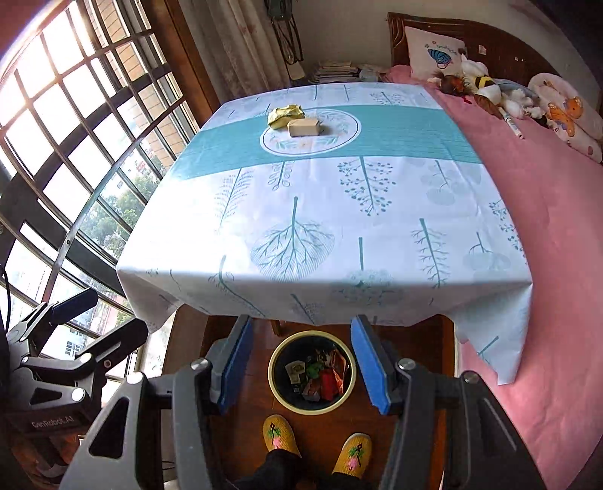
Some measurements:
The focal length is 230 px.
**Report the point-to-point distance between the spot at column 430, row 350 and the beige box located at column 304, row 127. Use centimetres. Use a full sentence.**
The beige box located at column 304, row 127 lies at a distance from the spot at column 430, row 350 of about 83.7 cm.

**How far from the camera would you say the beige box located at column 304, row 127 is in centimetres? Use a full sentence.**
The beige box located at column 304, row 127 sits 38.4 cm from the camera.

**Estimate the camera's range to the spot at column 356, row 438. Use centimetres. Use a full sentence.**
The depth of the spot at column 356, row 438 is 60.0 cm.

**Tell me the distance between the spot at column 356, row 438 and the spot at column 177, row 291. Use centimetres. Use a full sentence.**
The vector from the spot at column 356, row 438 to the spot at column 177, row 291 has a length of 73.6 cm.

